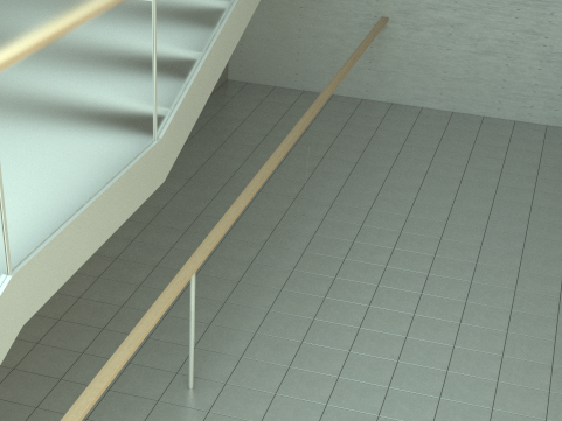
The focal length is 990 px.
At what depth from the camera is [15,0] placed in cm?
362

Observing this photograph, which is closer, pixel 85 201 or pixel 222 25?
pixel 85 201

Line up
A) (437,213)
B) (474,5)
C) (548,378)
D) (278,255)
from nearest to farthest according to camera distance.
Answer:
(548,378) → (278,255) → (437,213) → (474,5)

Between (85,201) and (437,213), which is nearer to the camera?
(85,201)

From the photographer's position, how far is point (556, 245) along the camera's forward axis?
8171 millimetres

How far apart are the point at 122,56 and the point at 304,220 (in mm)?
3901

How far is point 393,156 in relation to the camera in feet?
31.9

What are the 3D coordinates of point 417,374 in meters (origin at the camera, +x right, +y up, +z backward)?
(0.87, -1.05, -6.31)

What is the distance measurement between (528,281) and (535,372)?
127 centimetres

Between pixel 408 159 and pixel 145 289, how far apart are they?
3507 millimetres

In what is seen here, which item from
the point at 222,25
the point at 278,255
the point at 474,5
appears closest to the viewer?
the point at 222,25

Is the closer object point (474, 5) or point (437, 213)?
point (437, 213)

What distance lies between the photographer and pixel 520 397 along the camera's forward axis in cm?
616

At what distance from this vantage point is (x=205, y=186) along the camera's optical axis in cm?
883

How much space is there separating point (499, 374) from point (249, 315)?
1730 mm

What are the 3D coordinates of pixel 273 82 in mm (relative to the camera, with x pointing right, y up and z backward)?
(-88, 1345, -11381)

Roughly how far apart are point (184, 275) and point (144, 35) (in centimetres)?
135

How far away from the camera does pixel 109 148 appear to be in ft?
15.0

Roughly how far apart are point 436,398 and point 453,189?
3.32 meters

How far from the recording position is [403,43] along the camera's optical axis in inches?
427

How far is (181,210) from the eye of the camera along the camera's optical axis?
835cm

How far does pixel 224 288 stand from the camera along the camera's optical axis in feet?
23.6

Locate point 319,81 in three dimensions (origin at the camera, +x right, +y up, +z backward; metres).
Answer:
(0.40, 1.34, -11.24)
